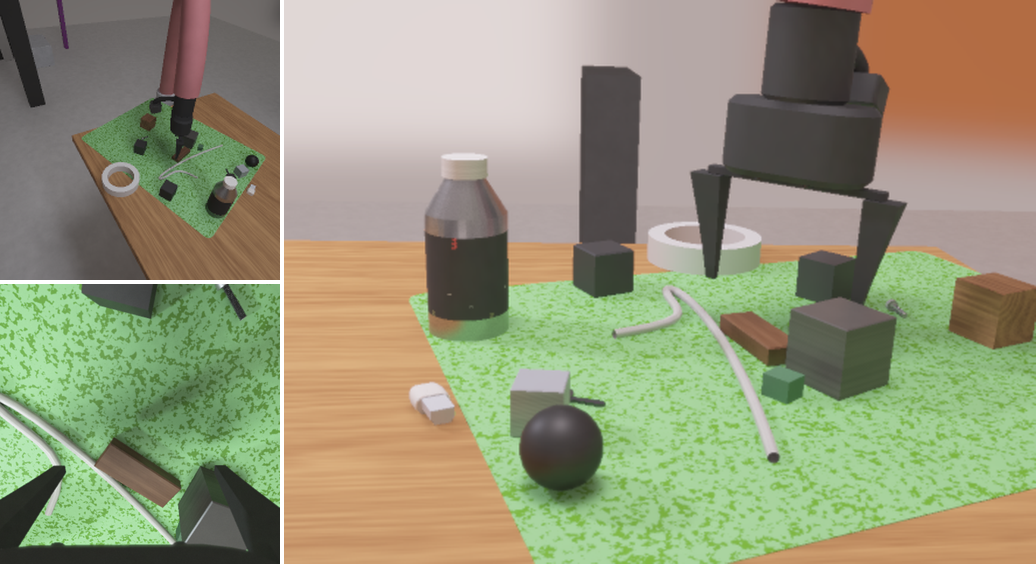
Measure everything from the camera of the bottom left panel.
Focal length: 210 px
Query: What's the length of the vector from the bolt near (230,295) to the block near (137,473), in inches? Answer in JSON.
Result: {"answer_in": 5.4}
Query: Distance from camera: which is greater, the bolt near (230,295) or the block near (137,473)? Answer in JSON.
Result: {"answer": "block"}
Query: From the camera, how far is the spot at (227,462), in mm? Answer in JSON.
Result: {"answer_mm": 170}
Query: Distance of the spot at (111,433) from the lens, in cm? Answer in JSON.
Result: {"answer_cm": 17.1}
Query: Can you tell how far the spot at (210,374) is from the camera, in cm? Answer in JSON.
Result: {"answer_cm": 14.8}
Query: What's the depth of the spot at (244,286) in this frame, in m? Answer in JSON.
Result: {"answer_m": 0.128}
